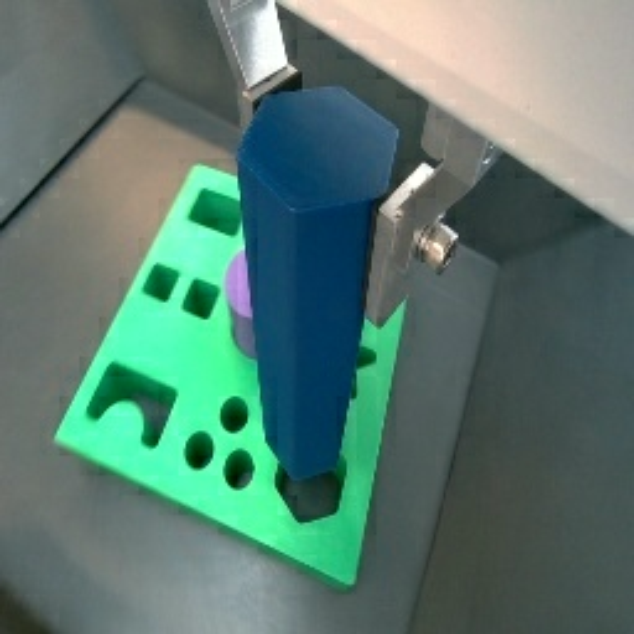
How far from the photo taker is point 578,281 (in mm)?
339

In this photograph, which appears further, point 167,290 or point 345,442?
point 167,290

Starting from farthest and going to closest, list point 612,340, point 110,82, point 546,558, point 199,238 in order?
point 110,82, point 199,238, point 612,340, point 546,558

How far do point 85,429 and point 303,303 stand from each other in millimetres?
232

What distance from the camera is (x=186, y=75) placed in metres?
0.49

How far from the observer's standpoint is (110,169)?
456 mm

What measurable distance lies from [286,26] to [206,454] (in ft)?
1.09

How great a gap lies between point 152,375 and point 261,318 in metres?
0.18

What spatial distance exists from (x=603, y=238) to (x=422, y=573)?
271 millimetres

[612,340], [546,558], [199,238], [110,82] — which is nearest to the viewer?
[546,558]

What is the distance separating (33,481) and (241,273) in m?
0.22

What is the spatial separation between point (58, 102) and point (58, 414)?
0.29 metres

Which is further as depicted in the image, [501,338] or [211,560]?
[501,338]

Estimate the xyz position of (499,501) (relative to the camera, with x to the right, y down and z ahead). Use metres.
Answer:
(0.141, 0.103, 0.286)

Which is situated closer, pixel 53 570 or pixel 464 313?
pixel 53 570

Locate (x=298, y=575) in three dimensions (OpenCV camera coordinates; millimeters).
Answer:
(-9, 150, 298)

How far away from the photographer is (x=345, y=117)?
0.13 m

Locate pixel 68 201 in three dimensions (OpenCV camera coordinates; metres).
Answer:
(-0.275, -0.098, 0.435)

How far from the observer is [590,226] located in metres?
0.36

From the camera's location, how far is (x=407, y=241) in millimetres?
115

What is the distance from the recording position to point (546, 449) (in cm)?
28.1

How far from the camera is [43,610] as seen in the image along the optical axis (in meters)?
0.28

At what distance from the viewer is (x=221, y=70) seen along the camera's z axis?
1.518 ft
